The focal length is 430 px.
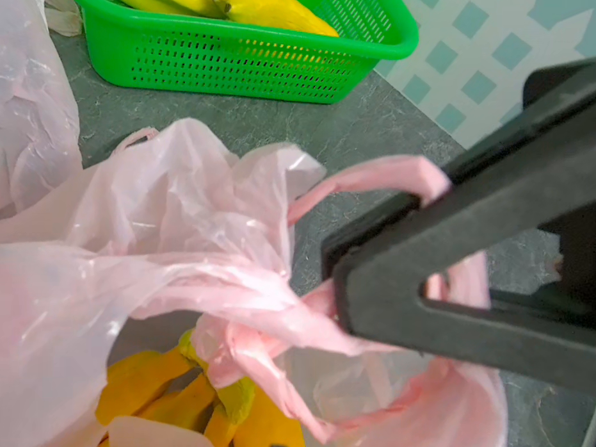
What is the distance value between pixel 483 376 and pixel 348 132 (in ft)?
1.52

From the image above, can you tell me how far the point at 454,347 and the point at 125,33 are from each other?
0.38m

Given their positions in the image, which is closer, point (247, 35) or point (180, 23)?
point (180, 23)

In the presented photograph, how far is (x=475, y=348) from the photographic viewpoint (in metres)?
0.10

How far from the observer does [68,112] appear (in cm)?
24.9

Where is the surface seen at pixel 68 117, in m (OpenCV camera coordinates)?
(-0.144, -0.064, 0.248)

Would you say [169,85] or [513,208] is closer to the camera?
[513,208]

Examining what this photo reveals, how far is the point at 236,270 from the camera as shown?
0.10m

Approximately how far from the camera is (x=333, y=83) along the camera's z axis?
1.720 ft

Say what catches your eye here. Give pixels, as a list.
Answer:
- banana (200, 416)

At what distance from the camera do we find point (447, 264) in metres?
0.09

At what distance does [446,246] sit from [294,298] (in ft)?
0.10

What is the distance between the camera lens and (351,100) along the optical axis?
0.59 meters

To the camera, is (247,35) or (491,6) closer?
(247,35)

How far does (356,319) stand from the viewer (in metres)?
0.09

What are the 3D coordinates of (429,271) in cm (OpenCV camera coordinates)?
(2.4, 0.9, 9.3)

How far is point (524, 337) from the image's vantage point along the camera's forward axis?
0.318ft

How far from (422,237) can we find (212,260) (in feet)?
0.14
